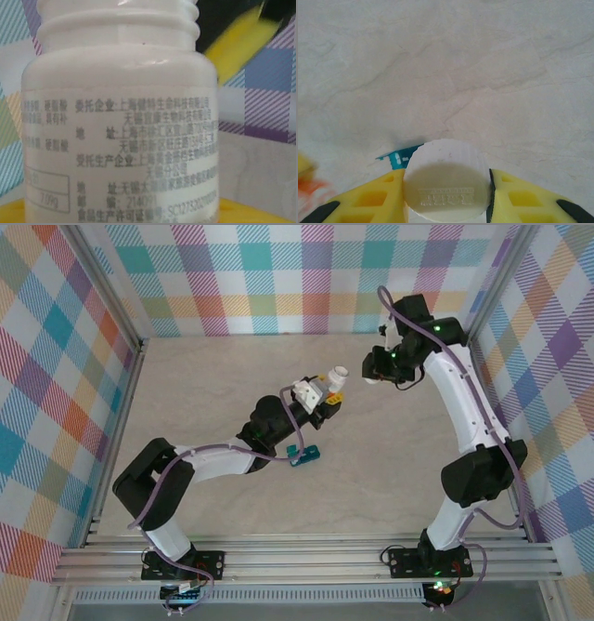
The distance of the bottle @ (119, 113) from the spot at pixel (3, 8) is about twenty-one inches.
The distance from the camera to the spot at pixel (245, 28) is five inches.
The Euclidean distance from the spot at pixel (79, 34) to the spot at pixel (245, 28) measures four inches.
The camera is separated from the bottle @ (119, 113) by two inches.
